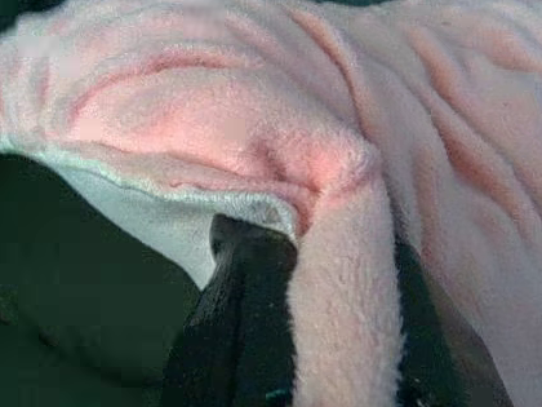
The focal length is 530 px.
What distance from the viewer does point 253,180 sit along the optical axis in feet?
0.264

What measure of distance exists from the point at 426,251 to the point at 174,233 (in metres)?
0.049

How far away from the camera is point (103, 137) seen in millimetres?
102

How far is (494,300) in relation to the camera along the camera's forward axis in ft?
0.305

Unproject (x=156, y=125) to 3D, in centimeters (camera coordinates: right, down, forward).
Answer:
(-2.1, -1.4, 9.4)

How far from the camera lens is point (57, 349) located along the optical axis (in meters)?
0.382

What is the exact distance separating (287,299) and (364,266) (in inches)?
0.40

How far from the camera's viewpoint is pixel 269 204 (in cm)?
7.7

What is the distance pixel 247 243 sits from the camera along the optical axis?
7.4 cm

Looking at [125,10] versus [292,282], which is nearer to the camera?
[292,282]

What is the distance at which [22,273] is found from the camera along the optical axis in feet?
1.357

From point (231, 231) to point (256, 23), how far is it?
0.056m

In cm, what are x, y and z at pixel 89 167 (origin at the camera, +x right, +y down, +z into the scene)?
(-3.5, -0.7, 10.0)

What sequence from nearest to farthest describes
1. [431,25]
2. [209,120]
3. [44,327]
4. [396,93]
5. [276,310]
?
[276,310], [209,120], [396,93], [431,25], [44,327]

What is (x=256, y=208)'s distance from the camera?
0.079 metres

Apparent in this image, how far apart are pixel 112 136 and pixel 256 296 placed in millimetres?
51

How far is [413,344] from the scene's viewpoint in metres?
0.061

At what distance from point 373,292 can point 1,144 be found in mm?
116

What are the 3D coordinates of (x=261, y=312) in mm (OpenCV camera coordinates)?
(-1, 13, 64)

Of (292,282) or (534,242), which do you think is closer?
(292,282)

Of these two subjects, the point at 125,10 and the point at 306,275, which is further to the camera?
the point at 125,10

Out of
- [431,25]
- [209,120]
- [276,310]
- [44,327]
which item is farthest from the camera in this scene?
[44,327]
